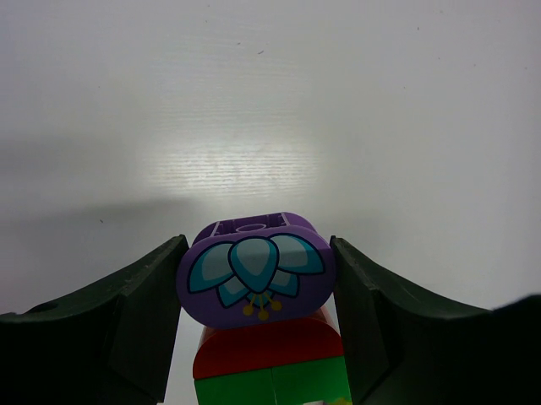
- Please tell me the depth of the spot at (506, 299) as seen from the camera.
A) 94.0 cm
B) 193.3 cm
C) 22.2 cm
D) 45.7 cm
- D
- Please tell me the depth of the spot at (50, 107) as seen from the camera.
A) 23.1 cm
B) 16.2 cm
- A
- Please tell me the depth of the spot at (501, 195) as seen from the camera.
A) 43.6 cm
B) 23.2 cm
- A
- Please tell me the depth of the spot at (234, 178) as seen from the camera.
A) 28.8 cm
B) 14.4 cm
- A
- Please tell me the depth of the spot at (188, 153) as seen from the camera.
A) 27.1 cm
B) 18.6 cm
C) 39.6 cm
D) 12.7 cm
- A
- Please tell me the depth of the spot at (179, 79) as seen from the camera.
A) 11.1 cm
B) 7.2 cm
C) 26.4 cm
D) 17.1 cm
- C
